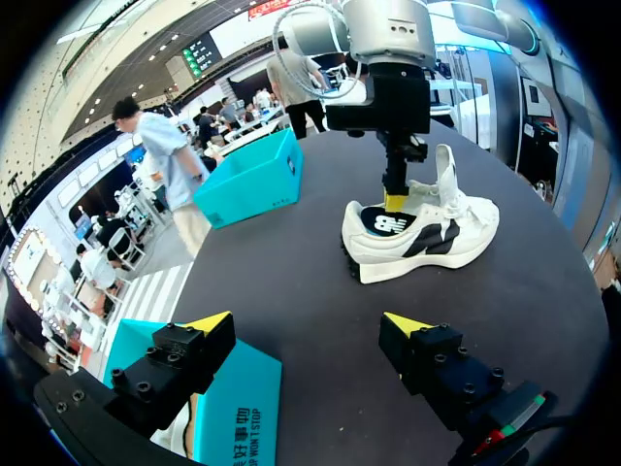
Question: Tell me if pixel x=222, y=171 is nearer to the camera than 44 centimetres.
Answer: no

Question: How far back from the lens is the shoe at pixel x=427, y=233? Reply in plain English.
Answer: The shoe at pixel x=427, y=233 is at a depth of 24.1 centimetres.

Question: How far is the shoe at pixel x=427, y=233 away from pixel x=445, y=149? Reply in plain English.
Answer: The vector from the shoe at pixel x=427, y=233 to pixel x=445, y=149 has a length of 11.7 centimetres.

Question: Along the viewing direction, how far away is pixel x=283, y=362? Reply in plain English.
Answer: The camera is separated from pixel x=283, y=362 by 26.2 centimetres.

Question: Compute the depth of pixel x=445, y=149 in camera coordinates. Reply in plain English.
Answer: Pixel x=445, y=149 lies at roughly 20.4 centimetres from the camera.

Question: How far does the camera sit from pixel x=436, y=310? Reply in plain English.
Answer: In camera coordinates, pixel x=436, y=310 has a depth of 23.5 centimetres.

